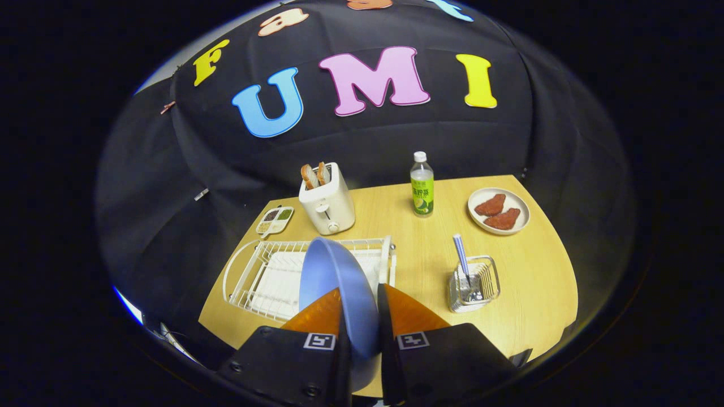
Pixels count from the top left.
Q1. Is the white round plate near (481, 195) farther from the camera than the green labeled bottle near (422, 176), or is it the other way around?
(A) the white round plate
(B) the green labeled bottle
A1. A

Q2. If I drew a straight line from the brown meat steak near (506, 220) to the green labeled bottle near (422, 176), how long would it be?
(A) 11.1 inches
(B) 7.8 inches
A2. A

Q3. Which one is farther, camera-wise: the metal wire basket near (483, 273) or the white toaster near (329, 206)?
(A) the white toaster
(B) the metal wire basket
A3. A

